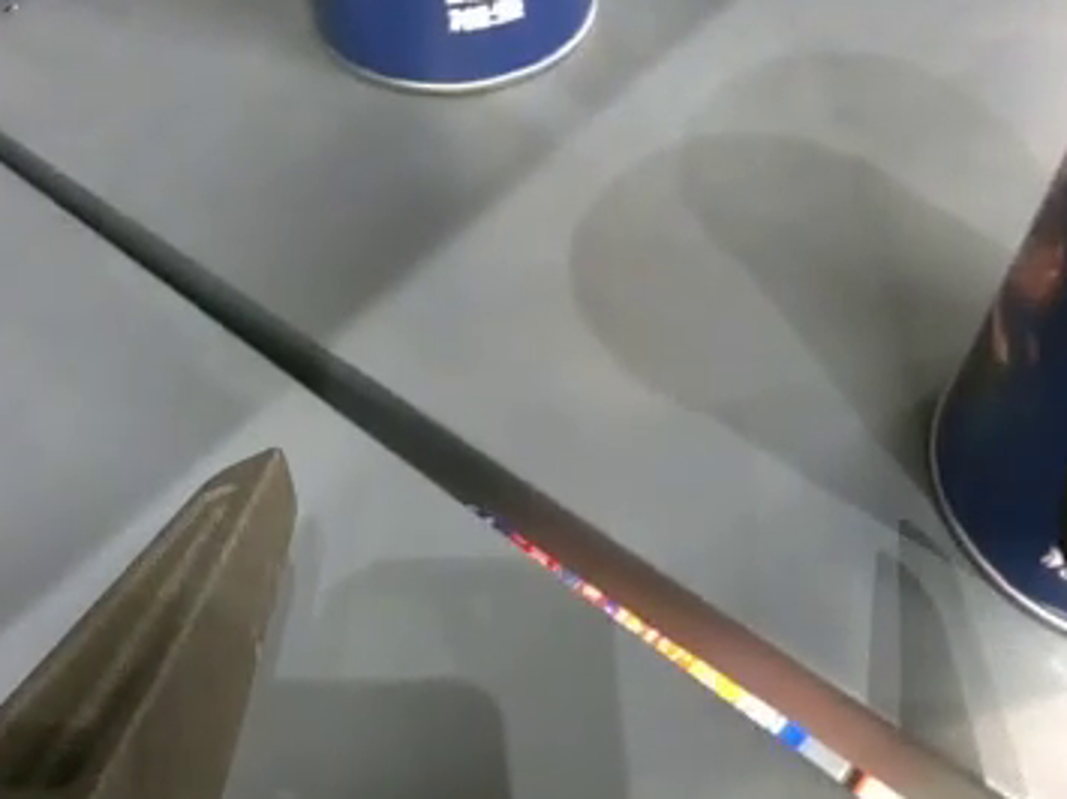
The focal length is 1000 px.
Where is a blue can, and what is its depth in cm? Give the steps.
Location: (443, 34)
Endpoints: (323, 34), (584, 34)
Apparent size = 584 - 323 = 261 px
Physical size ≈ 5.9 cm
Depth = focal length × physical size / apparent size = 1000 × 5.9 / 261 = 22.6 cm
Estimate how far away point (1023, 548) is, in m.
0.15
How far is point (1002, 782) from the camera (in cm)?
14.7
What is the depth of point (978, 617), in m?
0.16
